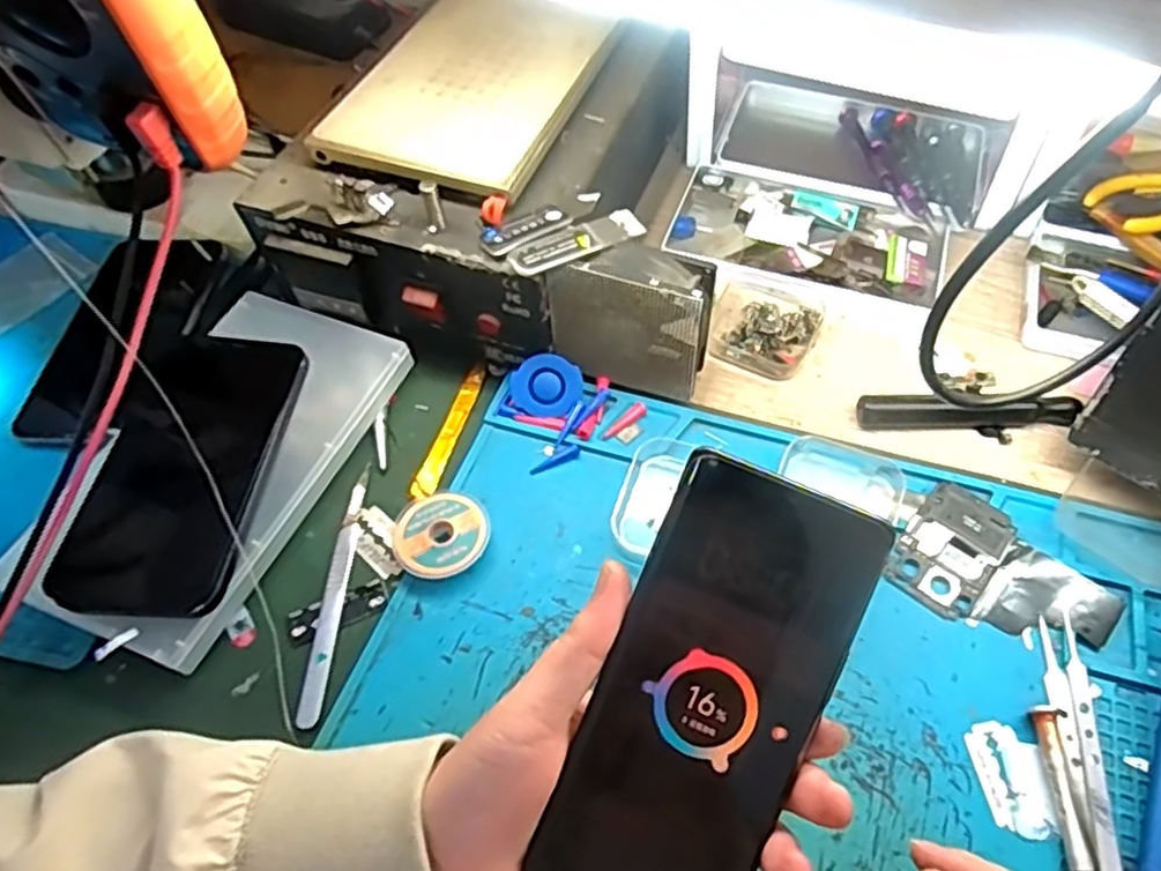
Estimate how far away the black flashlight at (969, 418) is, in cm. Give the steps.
Opposite edges: (857, 418), (1074, 421)
Actual size across the line of sight ≈ 12.1 cm
Size in the image = √((1074 - 857)² + (421 - 418)²) = 217 px
Focal length ≈ 770 px
Distance = focal length × actual size / size in the image = 770 × 12.1 / 217 = 42.9 cm
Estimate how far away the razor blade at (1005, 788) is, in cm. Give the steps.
Opposite edges: (991, 720), (1034, 840)
Actual size across the line of sight ≈ 5.5 cm
Size in the image = √((1034 - 991)² + (840 - 720)²) = 127 px
Distance = focal length × actual size / size in the image = 770 × 5.5 / 127 = 33.3 cm
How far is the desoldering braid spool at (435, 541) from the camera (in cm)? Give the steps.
Opposite edges: (392, 534), (490, 534)
Actual size across the line of sight ≈ 4.8 cm
Size in the image = 490 - 392 = 98 px
Distance = focal length × actual size / size in the image = 770 × 4.8 / 98 = 37.7 cm
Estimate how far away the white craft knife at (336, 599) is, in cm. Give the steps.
Opposite edges: (360, 476), (302, 731)
Actual size across the line of sight ≈ 12.5 cm
Size in the image = √((360 - 302)² + (731 - 476)²) = 262 px
Distance = focal length × actual size / size in the image = 770 × 12.5 / 262 = 36.7 cm
